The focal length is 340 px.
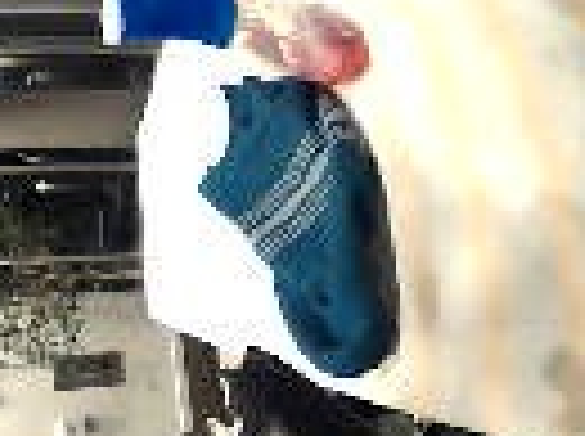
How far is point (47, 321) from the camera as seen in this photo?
6.395 ft

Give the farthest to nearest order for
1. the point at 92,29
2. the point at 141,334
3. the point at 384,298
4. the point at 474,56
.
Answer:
the point at 141,334, the point at 92,29, the point at 384,298, the point at 474,56

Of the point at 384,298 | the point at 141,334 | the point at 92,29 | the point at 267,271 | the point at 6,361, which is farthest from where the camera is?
the point at 141,334

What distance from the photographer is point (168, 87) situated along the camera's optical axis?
1073 mm

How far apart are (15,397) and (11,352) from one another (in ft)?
3.236

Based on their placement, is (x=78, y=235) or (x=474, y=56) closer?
(x=474, y=56)

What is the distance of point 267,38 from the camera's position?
0.961ft

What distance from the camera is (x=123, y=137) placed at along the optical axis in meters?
2.729

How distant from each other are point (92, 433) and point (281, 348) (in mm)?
3312

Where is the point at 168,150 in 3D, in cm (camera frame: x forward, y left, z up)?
(107.6, 40.2, 23.1)

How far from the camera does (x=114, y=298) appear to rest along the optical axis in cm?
300.5

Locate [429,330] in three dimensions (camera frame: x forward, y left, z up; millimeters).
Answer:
(291, -124, -95)

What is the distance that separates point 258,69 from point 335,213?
0.343m

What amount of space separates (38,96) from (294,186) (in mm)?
2979

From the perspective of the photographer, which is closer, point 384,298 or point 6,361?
point 384,298

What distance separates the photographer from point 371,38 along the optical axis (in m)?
0.338

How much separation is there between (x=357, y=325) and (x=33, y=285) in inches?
102.42

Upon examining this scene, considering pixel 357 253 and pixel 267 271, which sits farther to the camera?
pixel 267 271

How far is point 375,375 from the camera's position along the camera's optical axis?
1.120ft

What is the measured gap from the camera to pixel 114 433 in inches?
103.61

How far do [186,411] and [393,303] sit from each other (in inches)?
139.49

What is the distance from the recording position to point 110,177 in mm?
3451

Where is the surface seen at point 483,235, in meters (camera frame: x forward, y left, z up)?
(0.253, -0.147, -0.012)
